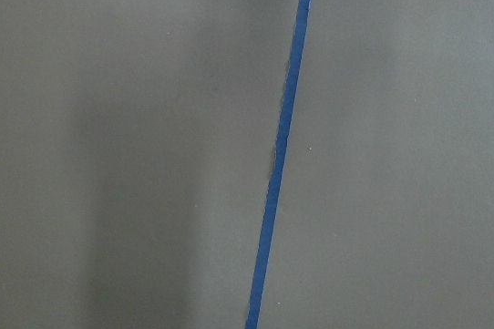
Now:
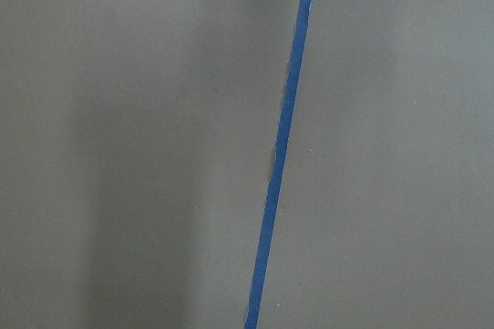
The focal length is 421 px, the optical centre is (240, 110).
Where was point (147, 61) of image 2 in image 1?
[146, 60]
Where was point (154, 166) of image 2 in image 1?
[154, 164]
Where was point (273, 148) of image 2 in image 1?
[273, 146]
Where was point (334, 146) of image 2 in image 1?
[334, 144]
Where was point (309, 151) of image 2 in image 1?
[309, 149]
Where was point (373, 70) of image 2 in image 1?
[372, 68]
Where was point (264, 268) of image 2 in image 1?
[265, 266]
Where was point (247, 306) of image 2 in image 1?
[248, 304]
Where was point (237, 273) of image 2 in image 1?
[237, 272]
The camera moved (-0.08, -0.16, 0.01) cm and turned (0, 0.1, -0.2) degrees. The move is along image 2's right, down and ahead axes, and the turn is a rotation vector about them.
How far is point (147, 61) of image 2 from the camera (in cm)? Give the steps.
In image 1: (146, 60)
Lens distortion: small
With the camera's turn undone = (146, 60) rotated by (0, -0.1, 0.2) degrees = (145, 60)
Disparity in x = 145 − 147 = -2 px, too small to triangulate
Estimated depth ≈ 35.8 cm
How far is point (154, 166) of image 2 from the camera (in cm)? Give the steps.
In image 1: (154, 164)
Lens distortion: small
With the camera's turn undone = (154, 164) rotated by (0, -0.1, 0.2) degrees = (153, 164)
Disparity in y = 164 − 166 = -2 px, too small to triangulate
Estimated depth ≈ 36.1 cm
